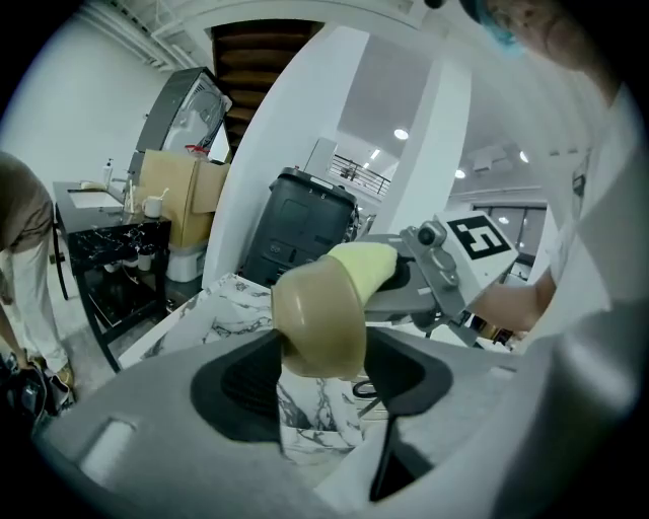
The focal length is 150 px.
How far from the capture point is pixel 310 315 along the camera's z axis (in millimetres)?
85

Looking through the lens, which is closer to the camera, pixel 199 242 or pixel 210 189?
pixel 210 189

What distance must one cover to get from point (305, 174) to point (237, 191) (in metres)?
0.39

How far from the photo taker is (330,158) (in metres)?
1.93

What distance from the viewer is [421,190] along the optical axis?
53.9 cm

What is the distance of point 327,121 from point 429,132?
6.651 ft

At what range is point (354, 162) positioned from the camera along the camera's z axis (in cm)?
499.2

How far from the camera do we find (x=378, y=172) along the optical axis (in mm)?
5098

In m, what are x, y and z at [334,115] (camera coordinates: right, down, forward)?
(0.164, -2.368, 1.991)

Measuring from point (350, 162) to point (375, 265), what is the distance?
6.06 meters

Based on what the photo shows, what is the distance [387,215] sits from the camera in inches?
25.56

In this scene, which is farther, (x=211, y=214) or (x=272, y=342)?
(x=211, y=214)

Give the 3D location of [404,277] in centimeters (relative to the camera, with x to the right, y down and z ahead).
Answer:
(7.6, 1.9, 13.5)

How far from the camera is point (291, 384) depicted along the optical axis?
376mm

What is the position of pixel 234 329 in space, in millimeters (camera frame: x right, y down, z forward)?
(-322, 261, 476)

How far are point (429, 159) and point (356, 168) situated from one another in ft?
17.77

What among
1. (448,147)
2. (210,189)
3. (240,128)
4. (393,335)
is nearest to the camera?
(393,335)

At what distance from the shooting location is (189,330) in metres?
0.30

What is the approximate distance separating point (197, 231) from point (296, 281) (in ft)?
3.14

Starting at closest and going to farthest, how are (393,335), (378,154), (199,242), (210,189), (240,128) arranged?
1. (393,335)
2. (210,189)
3. (199,242)
4. (240,128)
5. (378,154)

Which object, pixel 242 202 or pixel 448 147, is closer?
pixel 448 147

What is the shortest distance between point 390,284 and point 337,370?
87 millimetres

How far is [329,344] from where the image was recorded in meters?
0.09
